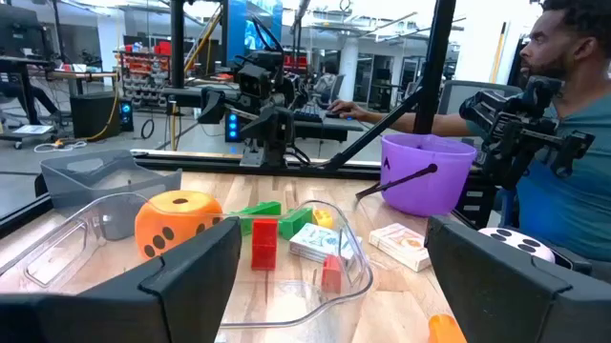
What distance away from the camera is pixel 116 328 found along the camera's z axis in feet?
0.16

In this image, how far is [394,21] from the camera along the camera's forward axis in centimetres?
435.9

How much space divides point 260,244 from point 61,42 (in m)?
5.25

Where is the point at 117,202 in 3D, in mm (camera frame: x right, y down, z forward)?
(-264, 38, 426)

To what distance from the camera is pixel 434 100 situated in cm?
74.2

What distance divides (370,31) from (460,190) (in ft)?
14.56

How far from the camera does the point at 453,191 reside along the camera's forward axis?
55.8 centimetres

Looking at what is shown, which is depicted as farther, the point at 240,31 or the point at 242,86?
the point at 240,31

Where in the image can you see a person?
(562, 96)

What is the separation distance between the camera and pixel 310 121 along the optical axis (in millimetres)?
1221

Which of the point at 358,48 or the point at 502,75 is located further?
the point at 358,48

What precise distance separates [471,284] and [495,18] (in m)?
4.77

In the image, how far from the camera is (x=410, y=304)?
1.156 ft

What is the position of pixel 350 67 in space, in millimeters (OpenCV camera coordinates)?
(634, -1608, 4602)

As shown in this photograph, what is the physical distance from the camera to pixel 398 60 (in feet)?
15.10

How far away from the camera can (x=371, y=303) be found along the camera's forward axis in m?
0.35

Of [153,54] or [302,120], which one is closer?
[302,120]

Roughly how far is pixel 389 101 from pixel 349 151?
425.4 centimetres
